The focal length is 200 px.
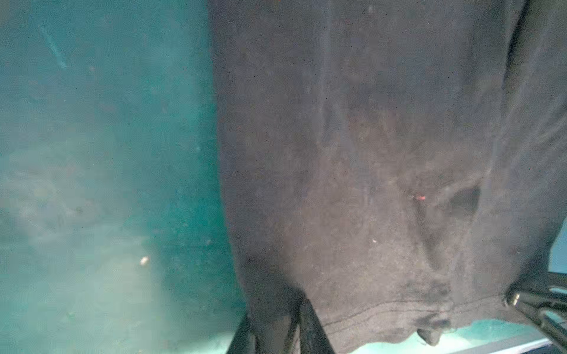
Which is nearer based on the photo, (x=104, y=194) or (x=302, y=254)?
(x=104, y=194)

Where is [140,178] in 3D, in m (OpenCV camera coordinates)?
(-0.048, -0.001, 0.067)

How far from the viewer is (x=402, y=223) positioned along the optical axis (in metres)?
0.100

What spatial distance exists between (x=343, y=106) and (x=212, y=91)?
4.8cm

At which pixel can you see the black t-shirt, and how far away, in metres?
[353,153], 0.083 metres

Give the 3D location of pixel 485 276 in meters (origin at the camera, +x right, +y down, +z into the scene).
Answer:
(0.136, 0.059, 0.132)

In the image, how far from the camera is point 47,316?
7.3 centimetres

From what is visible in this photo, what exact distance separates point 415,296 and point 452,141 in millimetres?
85

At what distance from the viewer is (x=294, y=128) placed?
73mm

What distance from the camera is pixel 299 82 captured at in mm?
69

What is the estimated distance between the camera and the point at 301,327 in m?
0.079

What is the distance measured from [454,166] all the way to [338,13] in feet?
0.287

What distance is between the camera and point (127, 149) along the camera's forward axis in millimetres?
64

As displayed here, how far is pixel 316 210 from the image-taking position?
86 mm

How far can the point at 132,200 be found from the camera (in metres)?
0.069

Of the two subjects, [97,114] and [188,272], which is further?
[188,272]

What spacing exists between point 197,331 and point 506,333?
10.84 inches

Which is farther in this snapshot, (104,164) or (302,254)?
(302,254)
